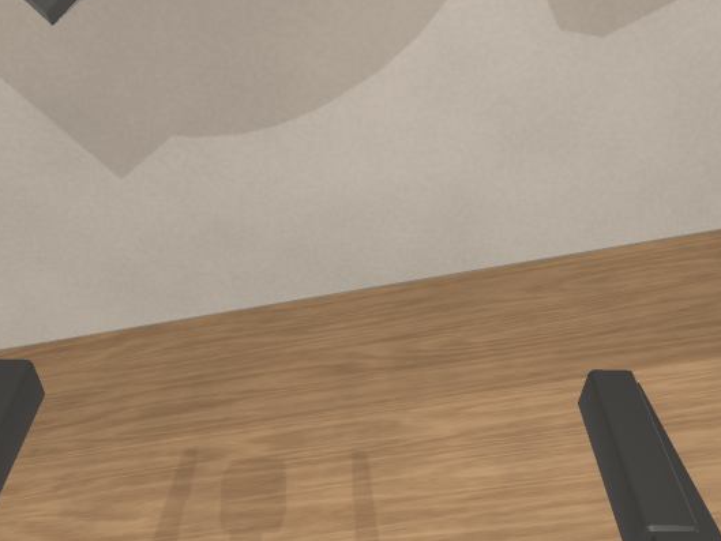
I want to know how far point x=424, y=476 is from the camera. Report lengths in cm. That's 50.9cm.
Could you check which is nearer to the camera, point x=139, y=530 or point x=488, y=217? Point x=488, y=217.
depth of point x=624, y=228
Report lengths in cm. Its depth is about 12.1cm.
